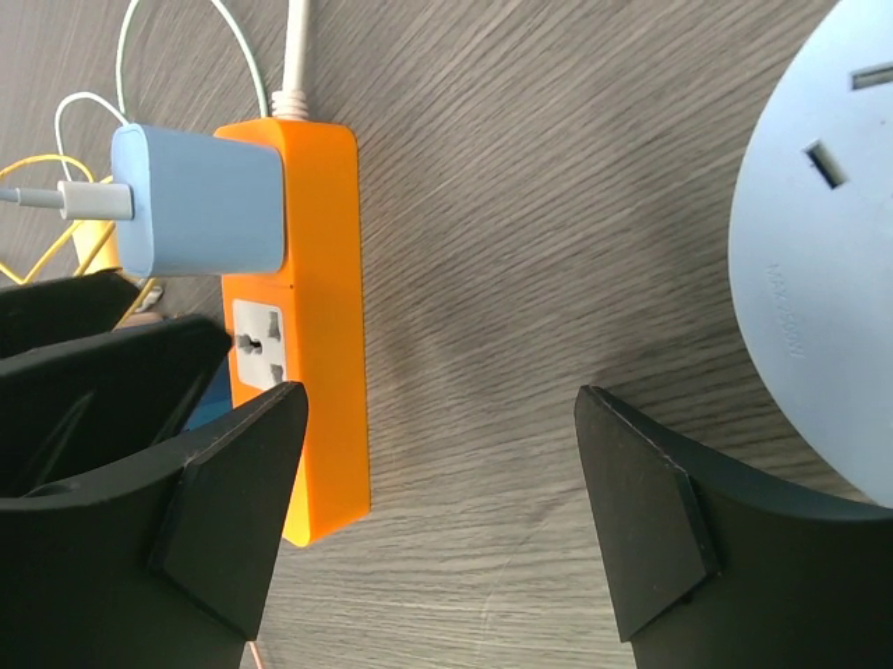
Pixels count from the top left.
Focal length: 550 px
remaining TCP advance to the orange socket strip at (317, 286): 5.2 centimeters.
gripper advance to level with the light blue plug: 4.7 centimeters.
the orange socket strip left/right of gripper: Left.
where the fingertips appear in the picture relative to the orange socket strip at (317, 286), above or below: Below.
